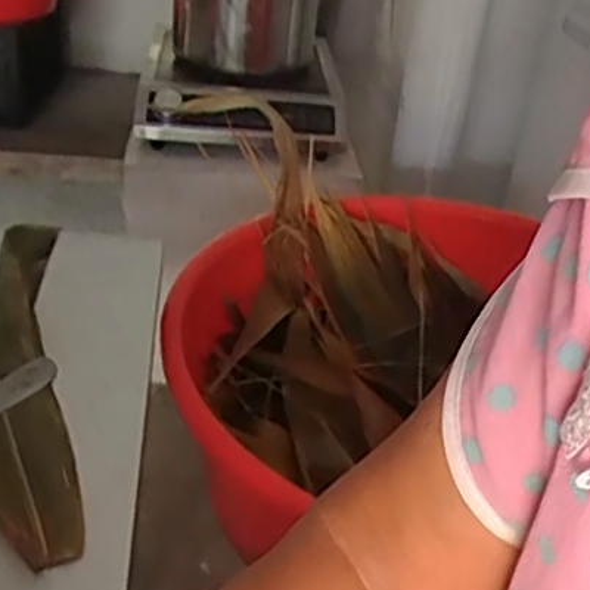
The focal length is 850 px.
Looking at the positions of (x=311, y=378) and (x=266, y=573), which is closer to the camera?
(x=266, y=573)

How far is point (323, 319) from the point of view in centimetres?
92.1

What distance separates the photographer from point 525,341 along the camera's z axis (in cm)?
25.1

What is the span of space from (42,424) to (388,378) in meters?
0.471

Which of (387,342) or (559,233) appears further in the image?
(387,342)

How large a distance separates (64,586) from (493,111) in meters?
1.179

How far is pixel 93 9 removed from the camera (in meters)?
2.406

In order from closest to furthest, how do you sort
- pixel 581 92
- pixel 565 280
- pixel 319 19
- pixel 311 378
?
pixel 565 280
pixel 311 378
pixel 581 92
pixel 319 19

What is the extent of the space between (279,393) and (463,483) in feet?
1.947

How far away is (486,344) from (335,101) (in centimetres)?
111.5

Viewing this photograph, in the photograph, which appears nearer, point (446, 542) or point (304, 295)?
point (446, 542)

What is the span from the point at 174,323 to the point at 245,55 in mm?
718

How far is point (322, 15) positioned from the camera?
1449mm

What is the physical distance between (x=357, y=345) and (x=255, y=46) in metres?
0.649

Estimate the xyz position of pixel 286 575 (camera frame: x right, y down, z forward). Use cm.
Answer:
(-0.3, 9.8, 29.9)

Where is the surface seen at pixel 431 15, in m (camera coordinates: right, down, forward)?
(0.206, -0.421, 1.265)

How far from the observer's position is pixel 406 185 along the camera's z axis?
4.439 feet

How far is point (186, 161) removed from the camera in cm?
123.2

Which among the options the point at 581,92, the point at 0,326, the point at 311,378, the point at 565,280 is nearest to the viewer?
the point at 565,280

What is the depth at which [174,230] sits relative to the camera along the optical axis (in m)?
1.182

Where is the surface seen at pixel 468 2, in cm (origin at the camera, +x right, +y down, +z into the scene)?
(26.9, -45.5, 130.2)

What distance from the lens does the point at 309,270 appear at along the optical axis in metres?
0.918

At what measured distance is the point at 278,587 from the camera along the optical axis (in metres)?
0.295
